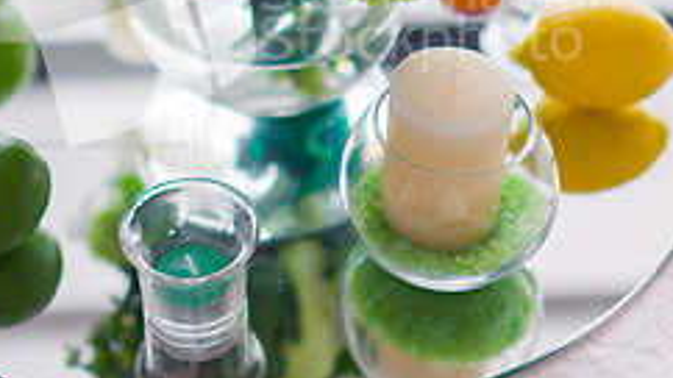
How far does the white pillar candle seen at (446, 148) extend at its longest?

about 3.9 inches

For a 1 inch opening, is the white pillar candle seen at (446, 148) narrow enough?

nope

